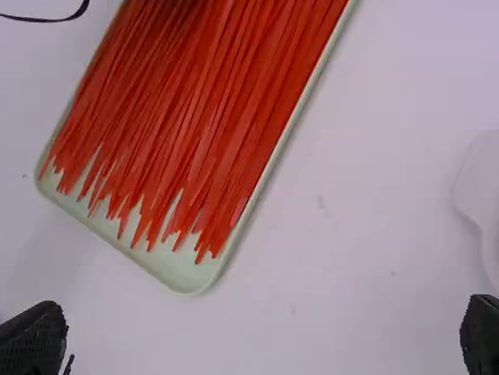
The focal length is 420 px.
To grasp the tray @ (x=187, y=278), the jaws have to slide left.
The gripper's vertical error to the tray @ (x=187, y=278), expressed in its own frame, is 6.6 inches down.
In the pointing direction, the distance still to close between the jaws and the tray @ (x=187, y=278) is 8.3 inches.
